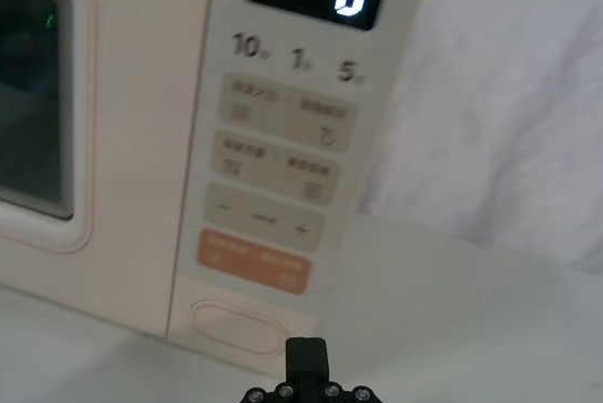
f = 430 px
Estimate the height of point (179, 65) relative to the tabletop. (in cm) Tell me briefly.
Its height is 17.4 cm.
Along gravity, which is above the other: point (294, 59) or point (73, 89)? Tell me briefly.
It's point (294, 59).
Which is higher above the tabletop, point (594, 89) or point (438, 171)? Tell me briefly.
Point (594, 89) is higher.
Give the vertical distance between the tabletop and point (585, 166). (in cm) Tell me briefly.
It's 10.9 cm up.
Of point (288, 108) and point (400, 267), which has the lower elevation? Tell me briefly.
Point (400, 267) is lower.
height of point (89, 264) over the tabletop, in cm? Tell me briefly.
It's 5.1 cm up.
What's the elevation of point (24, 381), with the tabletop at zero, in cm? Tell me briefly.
Its height is 0.0 cm.
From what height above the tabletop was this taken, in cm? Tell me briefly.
It's 21.1 cm up.
